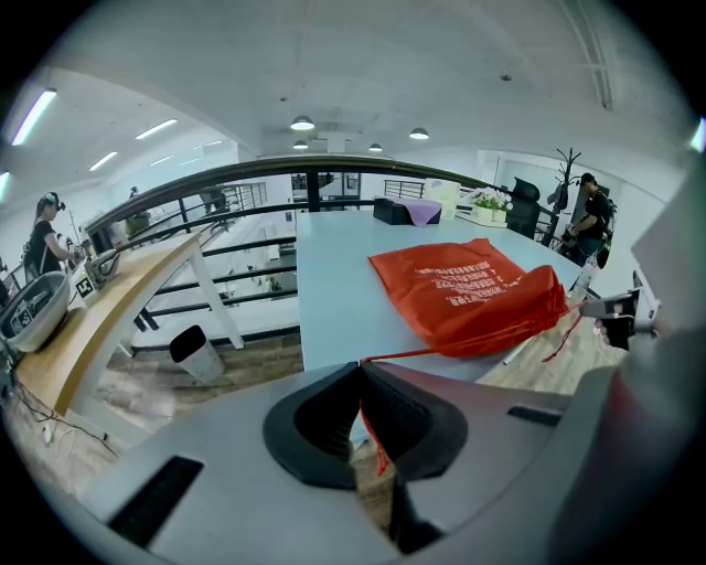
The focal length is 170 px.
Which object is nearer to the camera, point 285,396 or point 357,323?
point 285,396

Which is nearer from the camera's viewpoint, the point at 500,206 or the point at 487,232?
the point at 487,232

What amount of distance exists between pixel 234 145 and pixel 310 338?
542.1 cm

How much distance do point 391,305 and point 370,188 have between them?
24.964 feet

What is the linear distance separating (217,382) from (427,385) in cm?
115.9

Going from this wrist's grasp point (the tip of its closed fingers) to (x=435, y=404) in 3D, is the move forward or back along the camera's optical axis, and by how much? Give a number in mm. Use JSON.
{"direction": "back", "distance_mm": 56}

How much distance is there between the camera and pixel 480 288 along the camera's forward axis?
0.21 meters

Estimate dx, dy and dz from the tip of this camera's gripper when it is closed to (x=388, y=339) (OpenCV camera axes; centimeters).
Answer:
(2.7, 0.8, 5.5)

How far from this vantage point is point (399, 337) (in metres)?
0.17

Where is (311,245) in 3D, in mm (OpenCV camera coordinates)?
(-100, -81, 376)

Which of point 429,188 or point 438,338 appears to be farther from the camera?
point 429,188

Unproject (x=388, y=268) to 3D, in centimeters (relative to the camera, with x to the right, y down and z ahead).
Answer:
(5.4, -1.8, 26.0)

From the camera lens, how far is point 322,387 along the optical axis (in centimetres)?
7.1

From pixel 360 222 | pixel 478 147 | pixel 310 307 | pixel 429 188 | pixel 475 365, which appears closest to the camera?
pixel 475 365

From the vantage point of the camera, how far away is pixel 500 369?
12.3 cm

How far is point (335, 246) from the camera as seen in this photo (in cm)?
37.2

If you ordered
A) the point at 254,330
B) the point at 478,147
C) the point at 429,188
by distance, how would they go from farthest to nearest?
the point at 478,147 → the point at 254,330 → the point at 429,188

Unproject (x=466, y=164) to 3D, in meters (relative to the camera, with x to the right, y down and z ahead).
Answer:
(3.098, -3.220, 3.580)

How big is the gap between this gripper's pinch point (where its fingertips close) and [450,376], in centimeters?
8.8

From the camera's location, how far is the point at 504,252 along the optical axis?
1.349 ft

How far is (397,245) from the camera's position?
0.39m

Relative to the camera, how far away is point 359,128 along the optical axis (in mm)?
4470

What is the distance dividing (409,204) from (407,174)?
46.7 cm

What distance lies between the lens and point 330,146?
4.85m

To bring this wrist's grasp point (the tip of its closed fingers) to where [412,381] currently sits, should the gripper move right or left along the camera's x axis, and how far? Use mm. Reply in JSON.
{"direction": "right", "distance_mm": 20}

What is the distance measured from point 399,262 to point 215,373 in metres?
1.12

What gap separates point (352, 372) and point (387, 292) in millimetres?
145
